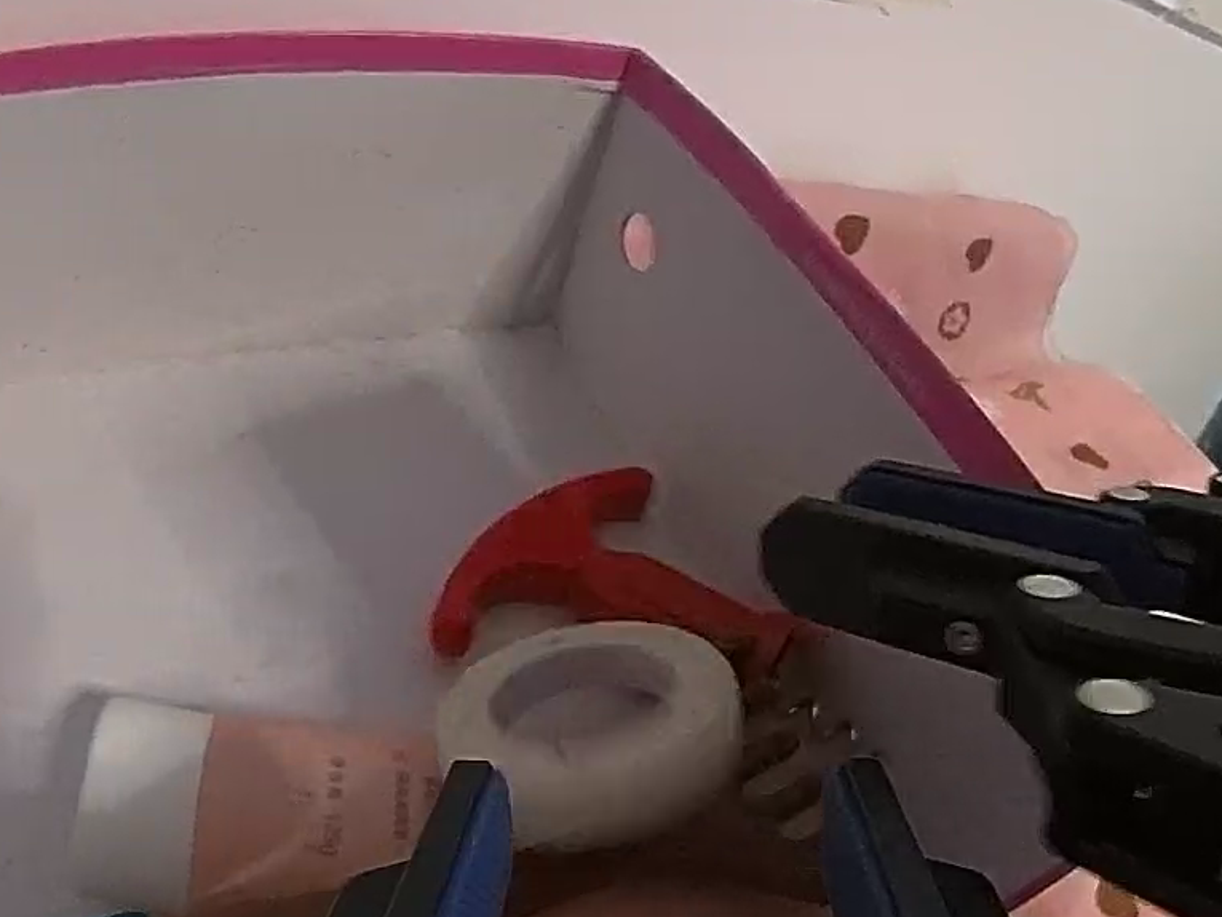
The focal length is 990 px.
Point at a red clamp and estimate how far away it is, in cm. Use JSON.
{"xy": [564, 555], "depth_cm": 24.6}
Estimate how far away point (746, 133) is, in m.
0.351
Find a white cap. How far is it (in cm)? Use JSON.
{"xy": [142, 804], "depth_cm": 15.7}
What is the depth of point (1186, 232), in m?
0.548
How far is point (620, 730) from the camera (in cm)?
18.8
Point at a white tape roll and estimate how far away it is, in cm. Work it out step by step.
Position in the image: (596, 730)
Edges: (439, 758), (743, 714)
Apparent size = sqrt((743 - 439)^2 + (758 - 714)^2) = 307 px
Physical size ≈ 5.9 cm
Distance from the camera = focal length * physical size / apparent size = 990 * 5.9 / 307 = 19.0 cm
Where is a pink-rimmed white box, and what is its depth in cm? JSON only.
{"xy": [141, 59], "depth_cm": 19.3}
